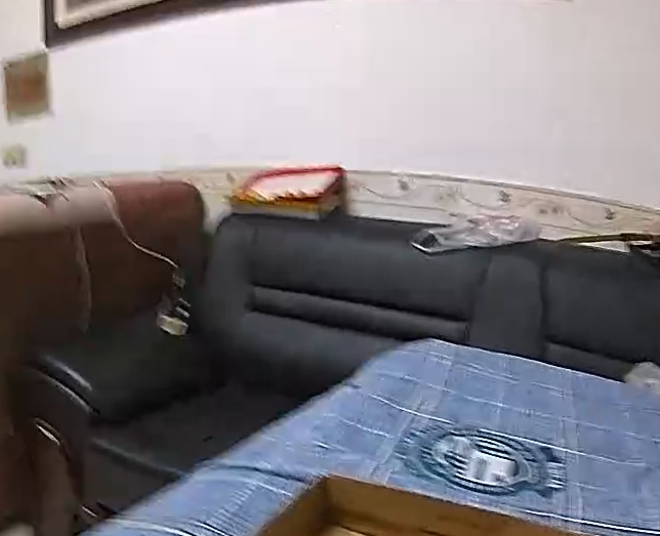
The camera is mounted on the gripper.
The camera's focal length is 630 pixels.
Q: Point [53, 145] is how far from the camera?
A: 2.38 m.
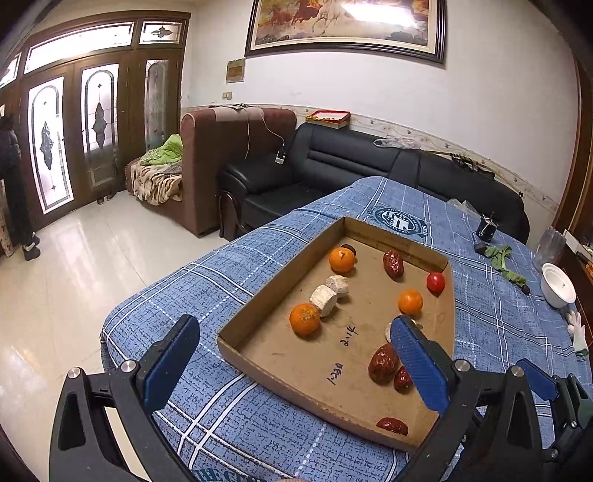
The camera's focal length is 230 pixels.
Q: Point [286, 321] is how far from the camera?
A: 0.24 m.
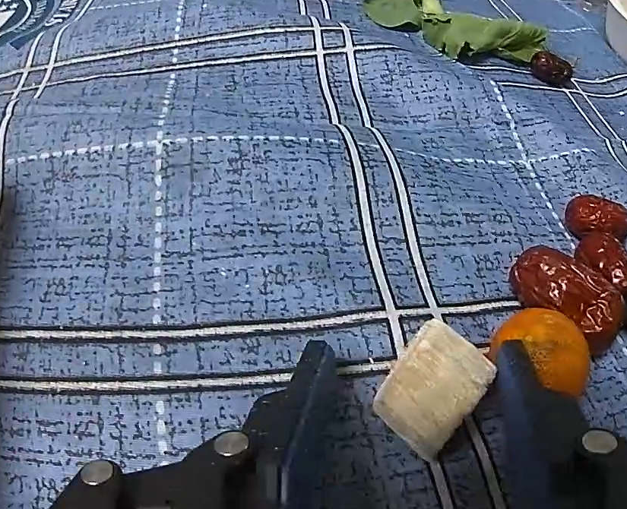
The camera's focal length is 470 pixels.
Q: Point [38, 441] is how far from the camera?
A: 0.11 m.
